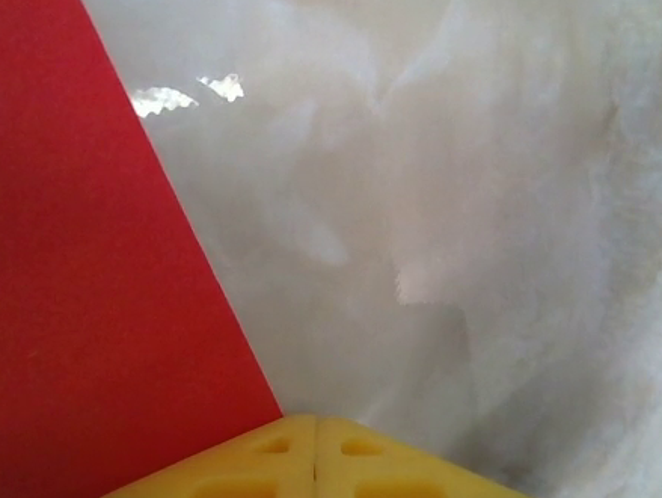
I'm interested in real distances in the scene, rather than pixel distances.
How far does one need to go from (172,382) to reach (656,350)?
0.537 ft

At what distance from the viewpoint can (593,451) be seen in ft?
0.560

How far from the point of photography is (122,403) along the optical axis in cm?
7.3

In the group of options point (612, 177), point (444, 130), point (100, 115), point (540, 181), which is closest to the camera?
point (100, 115)

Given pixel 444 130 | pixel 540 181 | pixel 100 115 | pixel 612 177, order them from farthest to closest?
1. pixel 612 177
2. pixel 540 181
3. pixel 444 130
4. pixel 100 115

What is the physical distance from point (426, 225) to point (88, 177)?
0.059 m

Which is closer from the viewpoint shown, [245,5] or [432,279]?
[245,5]

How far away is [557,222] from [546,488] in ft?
0.238

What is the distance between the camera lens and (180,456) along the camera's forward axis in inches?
3.12

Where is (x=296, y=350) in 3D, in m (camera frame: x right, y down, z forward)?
(-0.005, 0.015, 0.090)

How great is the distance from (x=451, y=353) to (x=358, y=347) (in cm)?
2.6

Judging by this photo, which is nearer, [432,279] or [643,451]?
[432,279]

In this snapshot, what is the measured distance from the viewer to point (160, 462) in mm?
78

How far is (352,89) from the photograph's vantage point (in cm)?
8.6

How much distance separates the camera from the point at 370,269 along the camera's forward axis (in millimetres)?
97

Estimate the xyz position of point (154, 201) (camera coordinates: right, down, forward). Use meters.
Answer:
(-0.021, -0.006, 0.069)

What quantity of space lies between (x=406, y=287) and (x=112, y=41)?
0.062 meters

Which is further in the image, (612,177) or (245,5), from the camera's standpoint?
(612,177)

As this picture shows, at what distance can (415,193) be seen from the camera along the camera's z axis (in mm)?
100

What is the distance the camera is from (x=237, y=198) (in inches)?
3.07

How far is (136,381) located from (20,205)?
26 mm

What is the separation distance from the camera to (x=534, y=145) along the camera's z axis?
120mm

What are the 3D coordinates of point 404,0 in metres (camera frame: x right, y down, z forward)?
(0.011, -0.038, 0.089)
